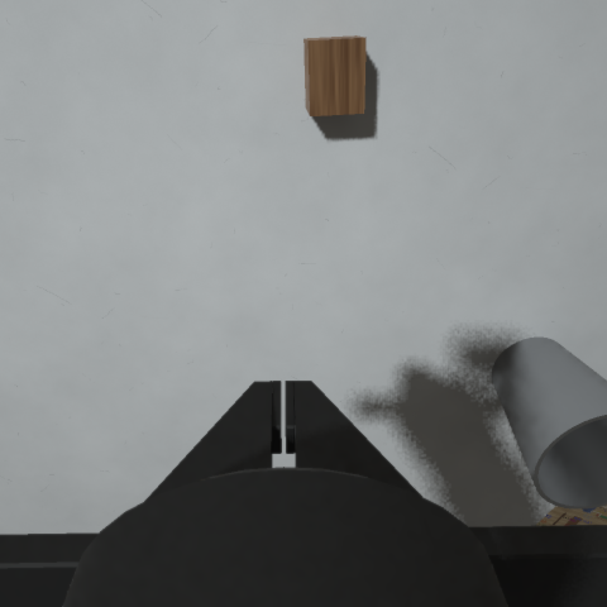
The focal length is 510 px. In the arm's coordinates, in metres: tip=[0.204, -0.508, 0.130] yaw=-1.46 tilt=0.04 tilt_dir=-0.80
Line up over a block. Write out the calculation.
Block: pixel (334, 75)
Where the gripper would land: (269, 163)
Gap right in the image ≈ 0.036 m
Gap up in the image ≈ 0.054 m
Image right, in the arm's axes = (cos(yaw), sin(yaw)) = (cos(-1.46), sin(-1.46)) = (0.111, -0.994)
Image up, in the arm's axes = (-sin(yaw), cos(yaw)) = (0.994, 0.111)
Move = gap right × image right + gap up × image up = 0.036 × (0.111, -0.994) + 0.054 × (0.994, 0.111) = (0.058, -0.030) m
Goal = tip + move = (0.204, -0.508) + (0.058, -0.030) = (0.262, -0.538) m
Distance to move = √(0.058² + (-0.030)²) = 0.065 m
Lined up before moving (within 0.02 m)? 0.065 ≥ 0.02, so no
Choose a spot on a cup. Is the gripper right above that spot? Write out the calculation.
Cup: pixel (567, 402)
Where the gripper would land: (269, 163)
Gap right in the image ≈ 0.190 m
Gap up in the image ≈ -0.137 m
Image right, in the arm's axes = (cos(yaw), sin(yaw)) = (cos(-1.46), sin(-1.46)) = (0.111, -0.994)
Image up, in the arm's axes = (-sin(yaw), cos(yaw)) = (0.994, 0.111)
Move = gap right × image right + gap up × image up = 0.190 × (0.111, -0.994) + (-0.137) × (0.994, 0.111) = (-0.115, -0.204) m
Goal = tip + move = (0.204, -0.508) + (-0.115, -0.204) = (0.089, -0.712) m
Distance to move = √((-0.115)² + (-0.204)²) = 0.234 m
Lined up (within 0.02 m)? 0.234 ≥ 0.02, so no
